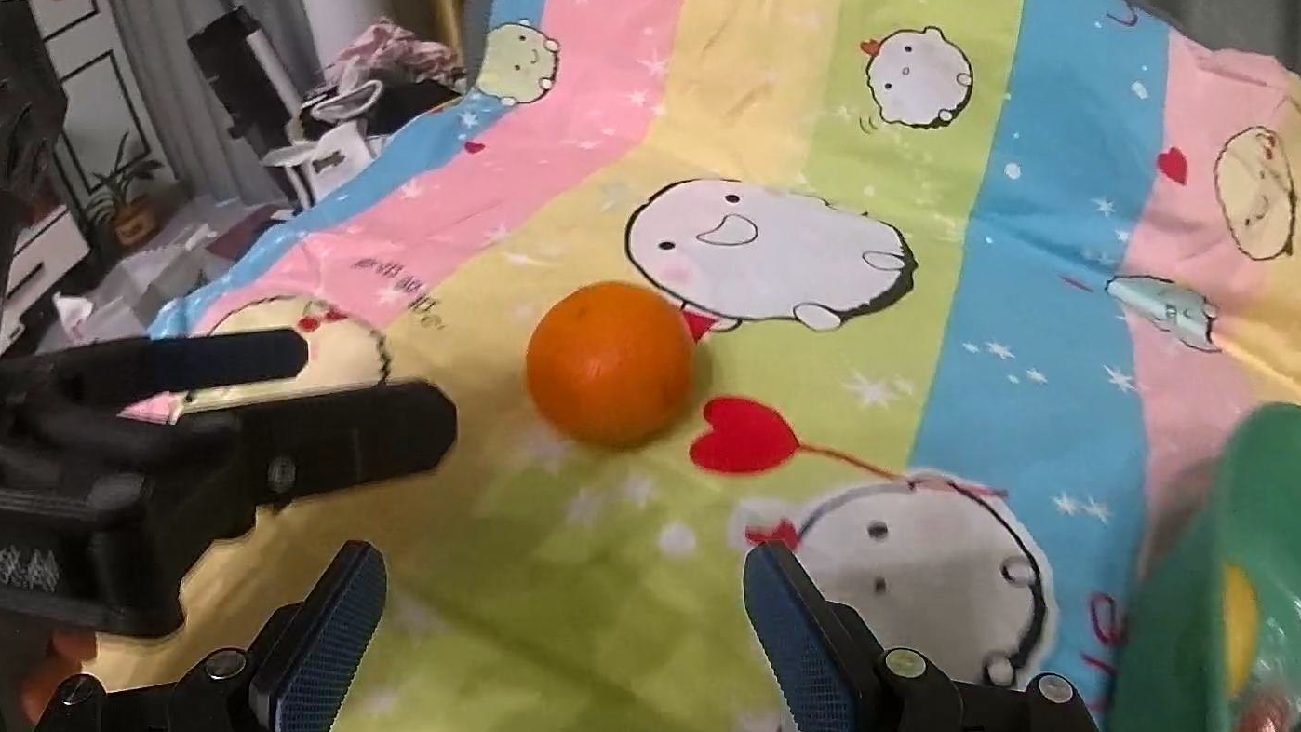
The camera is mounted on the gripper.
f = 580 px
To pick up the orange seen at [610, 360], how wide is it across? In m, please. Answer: 0.061
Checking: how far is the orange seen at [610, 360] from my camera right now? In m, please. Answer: 0.199
